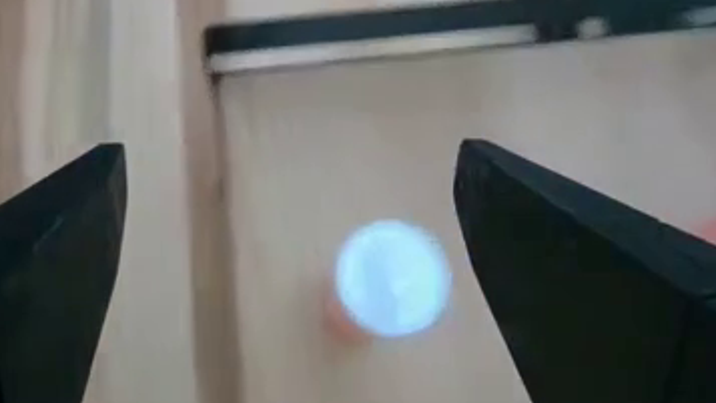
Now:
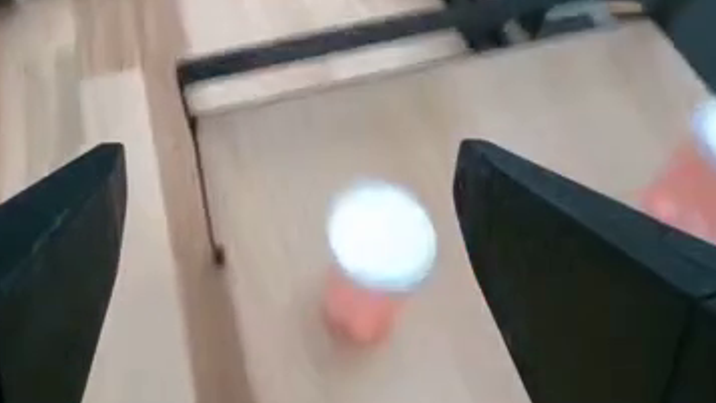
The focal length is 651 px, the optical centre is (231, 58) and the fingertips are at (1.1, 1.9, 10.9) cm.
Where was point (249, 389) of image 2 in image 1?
[239, 375]
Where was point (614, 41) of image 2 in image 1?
[692, 45]
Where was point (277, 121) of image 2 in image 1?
[303, 88]
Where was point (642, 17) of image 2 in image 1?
out of view
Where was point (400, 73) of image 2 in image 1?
[448, 57]
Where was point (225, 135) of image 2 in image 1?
[246, 97]
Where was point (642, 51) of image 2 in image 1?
out of view
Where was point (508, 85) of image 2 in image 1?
[561, 77]
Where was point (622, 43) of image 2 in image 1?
[701, 49]
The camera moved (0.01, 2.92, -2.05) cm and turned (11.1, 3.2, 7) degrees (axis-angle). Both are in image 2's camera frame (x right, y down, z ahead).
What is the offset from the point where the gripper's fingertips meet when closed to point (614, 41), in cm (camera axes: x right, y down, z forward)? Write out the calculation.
In image 1: (692, 45)
Lens distortion: small
Without the rotation = (692, 45) rotated by (-11.1, -3.2, -7) degrees = (645, 117)
Shift in y = 117 - 41 = 76 px
Pixels from centre = 117 - 58 = 59 px
Depth = (focal length * move down - pixels from centre * move ahead) / shift = (651 * 2.92 - 59 * (-2.05)) / 76 = (1900.92 - (-120.95)) / 76 = 2021.87 / 76 = 26.6 cm
Right of the camera ~ 15.8 cm
Down from the camera ~ -0.7 cm
From the fingertips = (right, down, depth) - fingertips = (15.8, -0.7, 26.6) - (1.1, 1.9, 10.9) = (14.7, -2.6, 15.7) cm
Between the fingers? no
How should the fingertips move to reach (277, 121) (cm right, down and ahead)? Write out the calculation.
In image 1: (303, 88)
Lens distortion: small
Without the rotation = (303, 88) rotated by (-11.1, -3.2, -7) degrees = (279, 209)
Shift in y = 209 - 121 = 88 px
Pixels from centre = 209 - 58 = 151 px
Depth = (focal length * move down - pixels from centre * move ahead) / shift = (651 * 2.92 - 151 * (-2.05)) / 88 = (1900.92 - (-309.55)) / 88 = 2210.47 / 88 = 25.1 cm
Right of the camera = (x - centre x) * depth / focal length = (277 - 231) * 25.1 / 651 = 1.8 cm
Down from the camera = (y - centre y) * depth / focal length = (121 - 58) * 25.1 / 651 = 2.4 cm
From the fingertips = (right, down, depth) - fingertips = (1.8, 2.4, 25.1) - (1.1, 1.9, 10.9) = (0.7, 0.5, 14.2) cm
Between the fingers? no
